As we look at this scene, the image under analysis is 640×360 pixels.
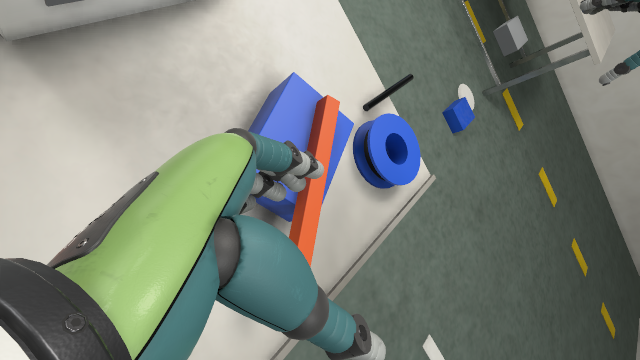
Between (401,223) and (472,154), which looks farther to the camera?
(472,154)

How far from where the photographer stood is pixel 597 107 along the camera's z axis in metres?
4.347

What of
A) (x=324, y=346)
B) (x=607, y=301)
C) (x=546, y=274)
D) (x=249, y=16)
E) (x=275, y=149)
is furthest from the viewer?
(x=607, y=301)

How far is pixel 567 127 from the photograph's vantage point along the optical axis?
434.4cm

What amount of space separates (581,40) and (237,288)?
5.583m

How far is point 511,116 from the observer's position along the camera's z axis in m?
3.352

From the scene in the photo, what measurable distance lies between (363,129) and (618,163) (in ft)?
18.405

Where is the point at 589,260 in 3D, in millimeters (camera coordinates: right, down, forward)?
(3381, 1010, 3947)

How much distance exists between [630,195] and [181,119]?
632.0 centimetres

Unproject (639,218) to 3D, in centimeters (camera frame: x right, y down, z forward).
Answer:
(478.1, 57.6, 470.8)

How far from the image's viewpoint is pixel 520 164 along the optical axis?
10.745 ft

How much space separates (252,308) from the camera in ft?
0.331

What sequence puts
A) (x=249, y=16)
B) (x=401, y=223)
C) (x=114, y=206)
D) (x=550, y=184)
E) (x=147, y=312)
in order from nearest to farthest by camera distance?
(x=147, y=312) < (x=114, y=206) < (x=249, y=16) < (x=401, y=223) < (x=550, y=184)

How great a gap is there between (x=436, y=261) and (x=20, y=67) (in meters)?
2.285

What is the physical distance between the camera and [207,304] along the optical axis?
0.083 m

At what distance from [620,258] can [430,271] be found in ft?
14.941

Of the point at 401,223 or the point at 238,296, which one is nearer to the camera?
the point at 238,296

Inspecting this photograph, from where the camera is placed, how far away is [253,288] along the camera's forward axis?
0.317ft

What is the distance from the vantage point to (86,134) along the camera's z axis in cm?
46.3

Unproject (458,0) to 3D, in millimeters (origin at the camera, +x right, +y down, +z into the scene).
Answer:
(1228, -1591, 2788)

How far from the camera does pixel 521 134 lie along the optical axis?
11.220ft

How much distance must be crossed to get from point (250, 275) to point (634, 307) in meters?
6.833
